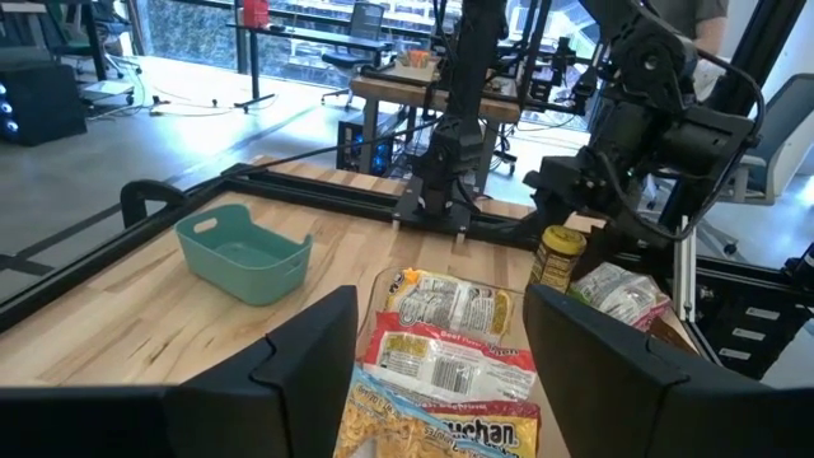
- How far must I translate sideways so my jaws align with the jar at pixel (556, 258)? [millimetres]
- Right by 162 millimetres
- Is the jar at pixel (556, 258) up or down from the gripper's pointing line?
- Down
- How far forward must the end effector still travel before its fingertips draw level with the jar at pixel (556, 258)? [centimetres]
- 35.1 centimetres
